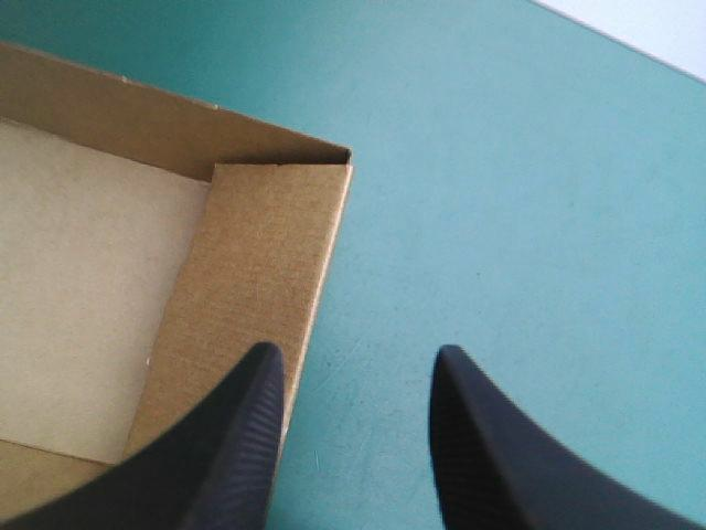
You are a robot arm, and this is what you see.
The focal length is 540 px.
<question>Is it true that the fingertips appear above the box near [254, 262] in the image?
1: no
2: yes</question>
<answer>1</answer>
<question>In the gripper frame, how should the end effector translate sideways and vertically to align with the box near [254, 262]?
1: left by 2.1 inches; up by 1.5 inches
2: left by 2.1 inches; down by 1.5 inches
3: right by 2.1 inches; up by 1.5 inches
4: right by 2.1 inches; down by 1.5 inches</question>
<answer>2</answer>
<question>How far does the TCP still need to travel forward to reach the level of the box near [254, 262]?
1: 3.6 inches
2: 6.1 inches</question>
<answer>2</answer>
